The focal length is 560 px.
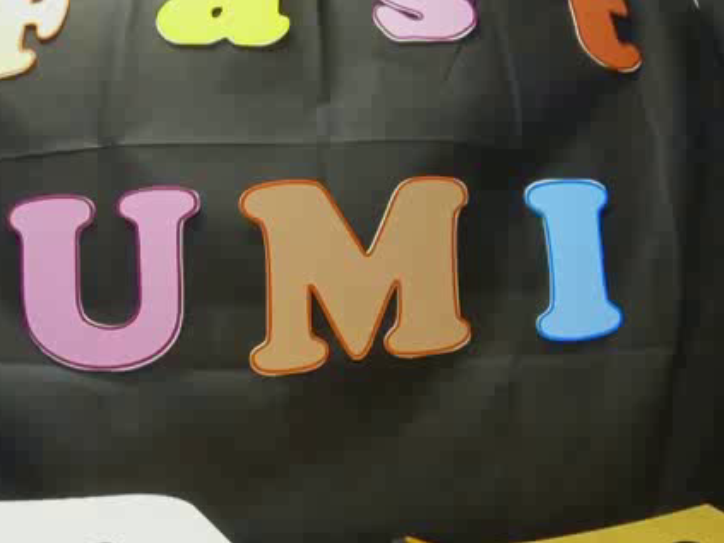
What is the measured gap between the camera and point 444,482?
77.0 centimetres

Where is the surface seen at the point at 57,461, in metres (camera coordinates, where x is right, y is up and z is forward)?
(-0.446, -0.326, 0.669)

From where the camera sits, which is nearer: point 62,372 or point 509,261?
point 62,372

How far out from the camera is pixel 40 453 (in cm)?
66.4

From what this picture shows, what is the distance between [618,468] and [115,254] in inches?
34.82

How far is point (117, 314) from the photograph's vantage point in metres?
0.705

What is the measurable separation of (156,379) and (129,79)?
530 mm

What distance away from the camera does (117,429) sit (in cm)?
68.9

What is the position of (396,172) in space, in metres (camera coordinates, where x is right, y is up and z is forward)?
(0.054, 0.167, 0.793)

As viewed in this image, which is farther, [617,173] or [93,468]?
[617,173]

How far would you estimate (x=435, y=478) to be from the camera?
30.25 inches

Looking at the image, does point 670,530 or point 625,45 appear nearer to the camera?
point 670,530

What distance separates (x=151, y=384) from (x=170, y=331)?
3.61 inches

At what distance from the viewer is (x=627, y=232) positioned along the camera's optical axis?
823 mm

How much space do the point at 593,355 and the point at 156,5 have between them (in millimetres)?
963

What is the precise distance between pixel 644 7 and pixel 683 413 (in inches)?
34.28

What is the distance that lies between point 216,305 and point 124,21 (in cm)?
57.3

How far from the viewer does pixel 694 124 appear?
832mm

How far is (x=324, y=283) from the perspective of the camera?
0.754 meters

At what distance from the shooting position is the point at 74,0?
0.754 metres

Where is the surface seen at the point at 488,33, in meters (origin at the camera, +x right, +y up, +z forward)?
(0.239, 0.470, 0.854)
